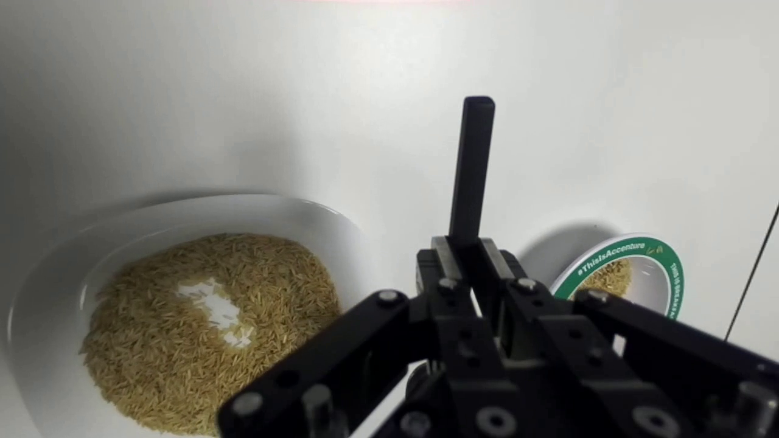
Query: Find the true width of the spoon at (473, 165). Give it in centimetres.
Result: about 1.1 centimetres
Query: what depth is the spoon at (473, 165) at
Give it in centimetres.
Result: about 15.9 centimetres
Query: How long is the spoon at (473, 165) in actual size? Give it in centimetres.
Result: about 5.5 centimetres
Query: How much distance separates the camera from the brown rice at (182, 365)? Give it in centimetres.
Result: about 28.9 centimetres
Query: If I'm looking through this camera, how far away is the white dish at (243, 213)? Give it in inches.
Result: about 10.9 inches
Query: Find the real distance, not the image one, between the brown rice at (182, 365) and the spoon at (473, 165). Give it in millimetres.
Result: about 240 millimetres
